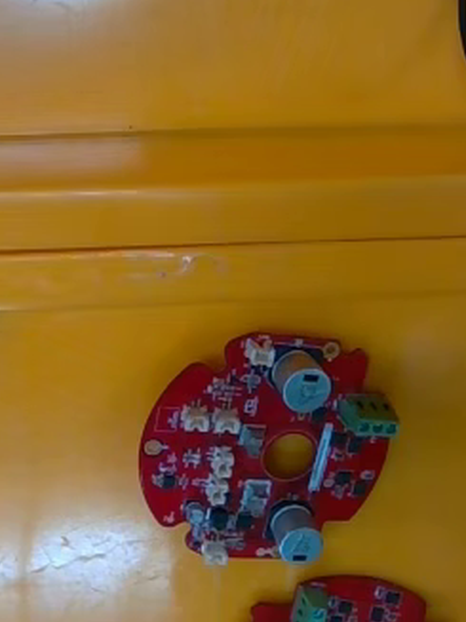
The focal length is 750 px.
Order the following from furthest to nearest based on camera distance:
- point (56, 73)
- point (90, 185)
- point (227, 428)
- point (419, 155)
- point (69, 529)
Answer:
point (69, 529)
point (227, 428)
point (56, 73)
point (419, 155)
point (90, 185)

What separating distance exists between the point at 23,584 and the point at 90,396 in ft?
0.290

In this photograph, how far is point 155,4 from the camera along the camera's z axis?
22.4cm

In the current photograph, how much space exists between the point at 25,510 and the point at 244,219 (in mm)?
160

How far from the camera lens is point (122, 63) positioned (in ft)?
0.751

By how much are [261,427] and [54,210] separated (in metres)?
0.118

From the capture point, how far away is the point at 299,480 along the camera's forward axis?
277 millimetres

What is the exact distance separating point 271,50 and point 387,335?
104 millimetres

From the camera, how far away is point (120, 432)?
271mm

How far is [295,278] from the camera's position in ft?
0.618

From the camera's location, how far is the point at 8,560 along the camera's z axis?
0.287 m

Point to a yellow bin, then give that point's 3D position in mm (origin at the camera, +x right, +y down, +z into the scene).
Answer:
[215,240], at (-4, -17, 184)

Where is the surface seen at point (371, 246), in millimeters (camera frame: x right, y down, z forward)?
(34, -16, 187)

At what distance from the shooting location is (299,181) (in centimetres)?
18.1

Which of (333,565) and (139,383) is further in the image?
(333,565)

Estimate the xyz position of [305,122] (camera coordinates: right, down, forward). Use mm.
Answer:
(23, -60, 238)

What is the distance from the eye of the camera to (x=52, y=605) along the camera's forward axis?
0.973 feet

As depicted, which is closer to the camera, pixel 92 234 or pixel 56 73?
pixel 92 234
